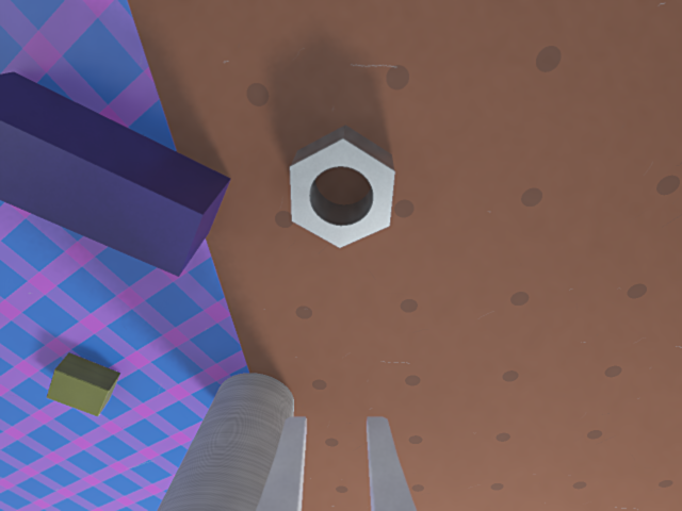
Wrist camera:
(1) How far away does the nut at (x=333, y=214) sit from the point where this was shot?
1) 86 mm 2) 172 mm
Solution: 2) 172 mm
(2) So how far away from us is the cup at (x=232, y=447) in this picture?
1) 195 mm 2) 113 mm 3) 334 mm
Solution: 1) 195 mm
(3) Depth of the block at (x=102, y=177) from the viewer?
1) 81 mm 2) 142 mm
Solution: 2) 142 mm
